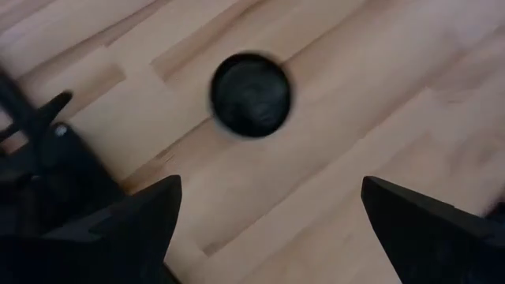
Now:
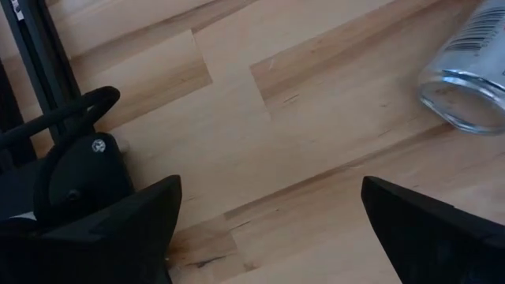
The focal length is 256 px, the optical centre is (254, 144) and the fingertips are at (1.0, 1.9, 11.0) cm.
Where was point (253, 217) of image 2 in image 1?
[176, 151]
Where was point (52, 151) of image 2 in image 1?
[27, 145]
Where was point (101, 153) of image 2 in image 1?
[64, 136]
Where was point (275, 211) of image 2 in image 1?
[189, 144]
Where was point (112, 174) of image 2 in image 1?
[76, 148]
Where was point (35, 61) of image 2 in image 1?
out of view
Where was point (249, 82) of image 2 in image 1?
[150, 73]
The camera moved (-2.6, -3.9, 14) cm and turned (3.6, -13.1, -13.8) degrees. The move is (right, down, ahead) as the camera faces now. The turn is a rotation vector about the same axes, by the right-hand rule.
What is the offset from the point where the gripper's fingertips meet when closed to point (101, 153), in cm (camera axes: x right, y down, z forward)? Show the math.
Same point in image 1: (64, 136)
Lens distortion: small
Corrected for the turn = (64, 136) rotated by (-3.6, 13.1, 13.8) degrees = (147, 119)
Disparity in x = 147 - 101 = 46 px
Pixels from centre = 147 - 254 = -107 px
Depth = (focal length * move right - pixels from centre * move ahead) / disparity = (256 * (-2.6) - (-107) * 14) / 46 = (-665.6 - (-1498)) / 46 = 832.4 / 46 = 18.1 cm
Right of the camera = (x - centre x) * depth / focal length = (101 - 254) * 18.1 / 256 = -10.8 cm
Down from the camera = (y - centre y) * depth / focal length = (153 - 144) * 18.1 / 256 = 0.6 cm
Offset = (right, down, depth) - fingertips = (-10.8, 0.6, 18.1) - (1.0, 1.9, 11.0) = (-11.8, -1.3, 7.1) cm
Between the fingers? no
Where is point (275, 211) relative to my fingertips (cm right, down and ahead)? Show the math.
Same point in image 1: (189, 144)
Lens distortion: small
Corrected for the turn = (189, 144) rotated by (-3.6, 13.1, 13.8) degrees = (248, 152)
Disparity in y = 152 - 211 = -59 px
Pixels from centre = 152 - 144 = 8 px
Depth = (focal length * move down - pixels from centre * move ahead) / disparity = (256 * (-3.9) - 8 * 14) / (-59) = (-998.4 - 112) / (-59) = -1110.4 / (-59) = 18.8 cm
Right of the camera = (x - centre x) * depth / focal length = (275 - 254) * 18.8 / 256 = 1.5 cm
Down from the camera = (y - centre y) * depth / focal length = (211 - 144) * 18.8 / 256 = 4.9 cm
Offset = (right, down, depth) - fingertips = (1.5, 4.9, 18.8) - (1.0, 1.9, 11.0) = (0.5, 3.0, 7.8) cm
Between the fingers? no
